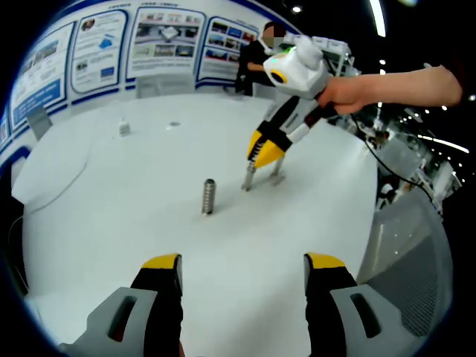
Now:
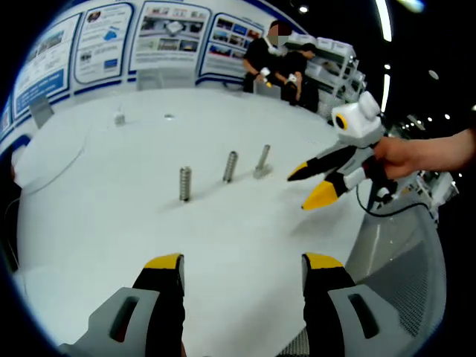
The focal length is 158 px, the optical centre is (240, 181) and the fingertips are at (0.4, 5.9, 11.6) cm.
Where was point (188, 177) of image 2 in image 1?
[213, 190]
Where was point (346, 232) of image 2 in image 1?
[357, 232]
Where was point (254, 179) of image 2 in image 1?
[272, 186]
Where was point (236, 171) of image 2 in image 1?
[254, 179]
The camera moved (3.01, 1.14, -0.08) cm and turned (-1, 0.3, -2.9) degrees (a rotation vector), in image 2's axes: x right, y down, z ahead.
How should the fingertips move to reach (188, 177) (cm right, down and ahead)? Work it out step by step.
Match in image 1: (213, 190)
Lens distortion: small
Corrected for the turn = (213, 190) rotated by (1, -0.3, 2.9) degrees = (212, 186)
Shift in x = 212 − 188 = 24 px
Pixels from centre = 212 − 240 = -28 px
Depth = (focal length × move right − pixels from centre × move ahead) ÷ shift = (158 × 3.01 − (-28) × (-0.08)) ÷ 24 = (475.58 − 2.24) ÷ 24 = 473.34 ÷ 24 = 19.7 cm
Right of the camera ≈ -6.8 cm
Down from the camera ≈ -0.6 cm
Offset = (right, down, depth) − fingertips = (-6.8, -0.6, 19.7) − (0.4, 5.9, 11.6) = (-7.2, -6.5, 8.1) cm
If I closed now, would that point be between the fingertips? no
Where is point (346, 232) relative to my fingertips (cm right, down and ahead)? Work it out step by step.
Match in image 1: (357, 232)
Lens distortion: too large to triangulate
Estimated depth ≈ 24.8 cm
Right of the camera ≈ 20.9 cm
Down from the camera ≈ 9.9 cm
Offset = (right, down, depth) − fingertips = (20.9, 9.9, 24.8) − (0.4, 5.9, 11.6) = (20.5, 4.0, 13.2) cm
If I closed now, would that point be between the fingertips? no
